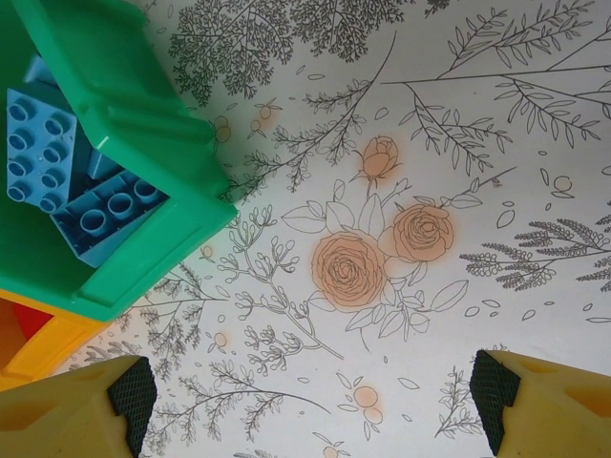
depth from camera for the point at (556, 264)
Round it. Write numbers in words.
fifteen centimetres
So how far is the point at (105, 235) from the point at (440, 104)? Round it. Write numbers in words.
eighteen centimetres
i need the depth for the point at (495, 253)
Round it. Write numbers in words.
fifteen centimetres
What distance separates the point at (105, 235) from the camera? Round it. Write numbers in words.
twenty centimetres
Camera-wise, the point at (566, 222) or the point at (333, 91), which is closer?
the point at (566, 222)
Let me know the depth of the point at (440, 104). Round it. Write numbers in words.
sixteen centimetres
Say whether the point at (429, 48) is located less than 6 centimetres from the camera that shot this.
no
